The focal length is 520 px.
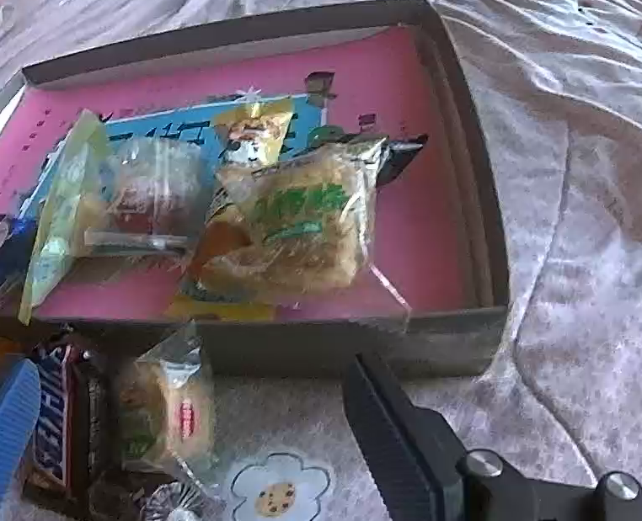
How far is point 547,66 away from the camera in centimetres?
26.9

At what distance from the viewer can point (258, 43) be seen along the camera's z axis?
318mm

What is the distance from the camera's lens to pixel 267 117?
0.747ft

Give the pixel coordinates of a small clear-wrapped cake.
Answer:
[168, 411]

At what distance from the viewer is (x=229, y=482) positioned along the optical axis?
16.1 centimetres

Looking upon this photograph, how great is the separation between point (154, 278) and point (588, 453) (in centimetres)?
18.3

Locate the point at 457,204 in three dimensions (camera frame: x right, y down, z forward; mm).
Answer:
(58, -22, 211)

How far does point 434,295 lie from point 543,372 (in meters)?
0.051

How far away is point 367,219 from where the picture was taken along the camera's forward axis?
0.543 ft

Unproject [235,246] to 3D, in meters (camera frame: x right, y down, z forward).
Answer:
(-0.029, -0.005, 0.176)

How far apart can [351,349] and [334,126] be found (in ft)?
0.448

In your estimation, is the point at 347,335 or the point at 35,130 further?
the point at 35,130

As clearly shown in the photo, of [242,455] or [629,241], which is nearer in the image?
[242,455]

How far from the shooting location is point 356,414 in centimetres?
10.8

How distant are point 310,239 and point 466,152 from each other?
0.096m

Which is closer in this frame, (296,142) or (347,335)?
(347,335)

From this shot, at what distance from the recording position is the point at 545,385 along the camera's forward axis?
16.8cm

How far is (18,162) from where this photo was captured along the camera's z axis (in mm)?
291
